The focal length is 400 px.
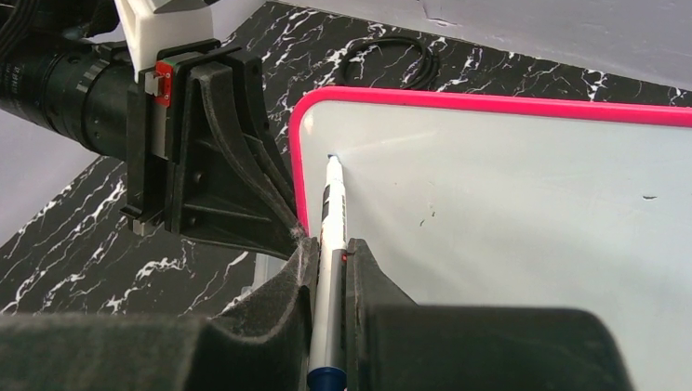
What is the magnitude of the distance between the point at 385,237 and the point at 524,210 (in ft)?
0.23

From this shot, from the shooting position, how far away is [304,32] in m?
0.69

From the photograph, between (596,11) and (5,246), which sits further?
(5,246)

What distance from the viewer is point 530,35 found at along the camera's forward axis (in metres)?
0.53

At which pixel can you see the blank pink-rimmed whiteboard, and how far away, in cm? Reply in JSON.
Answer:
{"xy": [538, 215], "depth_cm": 16.9}

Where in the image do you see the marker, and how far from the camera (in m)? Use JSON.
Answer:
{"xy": [335, 201], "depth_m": 0.171}

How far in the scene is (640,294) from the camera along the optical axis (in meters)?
0.16

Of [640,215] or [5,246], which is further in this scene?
[5,246]

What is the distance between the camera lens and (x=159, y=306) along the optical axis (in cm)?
45.6

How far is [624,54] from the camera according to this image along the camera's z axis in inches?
18.34

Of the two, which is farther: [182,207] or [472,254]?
[182,207]

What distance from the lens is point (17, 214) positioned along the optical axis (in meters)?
0.61

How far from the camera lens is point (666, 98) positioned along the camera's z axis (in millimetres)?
436

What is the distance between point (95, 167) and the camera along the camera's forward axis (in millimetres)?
627

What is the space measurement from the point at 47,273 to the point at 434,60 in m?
0.59

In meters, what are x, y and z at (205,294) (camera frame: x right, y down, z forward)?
(-0.157, 0.111, 0.450)

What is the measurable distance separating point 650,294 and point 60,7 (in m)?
0.30

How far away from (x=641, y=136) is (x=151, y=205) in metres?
0.22

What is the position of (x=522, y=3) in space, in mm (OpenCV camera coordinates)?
(222, -243, 501)
